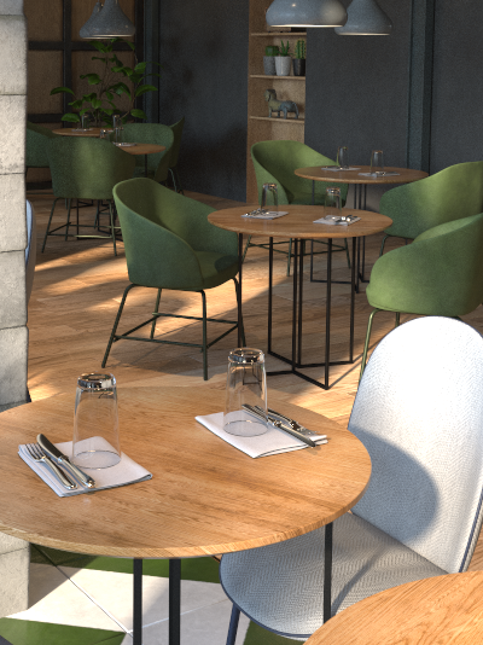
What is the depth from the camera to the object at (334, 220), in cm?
460.6
